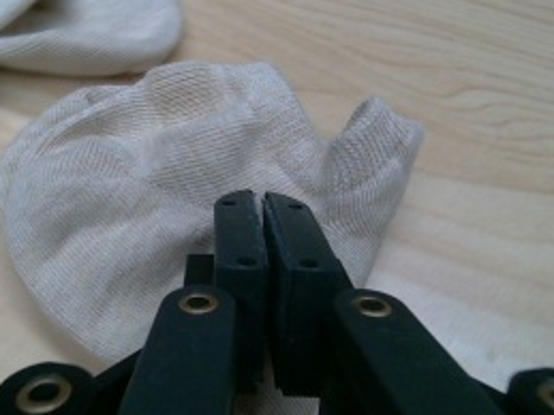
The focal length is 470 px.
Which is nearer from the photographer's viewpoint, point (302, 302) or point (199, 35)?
point (302, 302)

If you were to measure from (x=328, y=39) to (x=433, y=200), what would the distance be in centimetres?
6.6

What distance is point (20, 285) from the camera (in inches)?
3.82

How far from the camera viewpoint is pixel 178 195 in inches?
4.01

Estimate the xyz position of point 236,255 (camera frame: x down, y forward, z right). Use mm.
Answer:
(8, 78, -7)

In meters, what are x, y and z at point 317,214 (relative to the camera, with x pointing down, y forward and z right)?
(0.002, 0.106, 0.009)

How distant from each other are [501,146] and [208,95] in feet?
0.30

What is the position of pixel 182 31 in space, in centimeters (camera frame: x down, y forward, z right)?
(-5.9, 15.3, -3.2)

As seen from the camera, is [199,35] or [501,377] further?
[199,35]

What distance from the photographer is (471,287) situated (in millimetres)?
123

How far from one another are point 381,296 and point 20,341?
7.8 centimetres

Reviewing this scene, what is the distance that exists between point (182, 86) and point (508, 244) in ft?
0.31

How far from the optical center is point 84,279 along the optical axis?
0.09 m

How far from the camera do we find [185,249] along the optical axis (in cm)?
9.7

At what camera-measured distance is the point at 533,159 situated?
0.15m

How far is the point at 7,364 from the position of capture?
9.4cm

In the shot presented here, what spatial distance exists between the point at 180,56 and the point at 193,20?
0.060 ft

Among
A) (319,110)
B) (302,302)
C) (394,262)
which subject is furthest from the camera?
(319,110)

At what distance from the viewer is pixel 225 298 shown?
0.07 m

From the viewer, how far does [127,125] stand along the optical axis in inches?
4.35

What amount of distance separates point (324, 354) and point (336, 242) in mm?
31

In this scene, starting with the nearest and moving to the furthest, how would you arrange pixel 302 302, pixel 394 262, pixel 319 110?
1. pixel 302 302
2. pixel 394 262
3. pixel 319 110
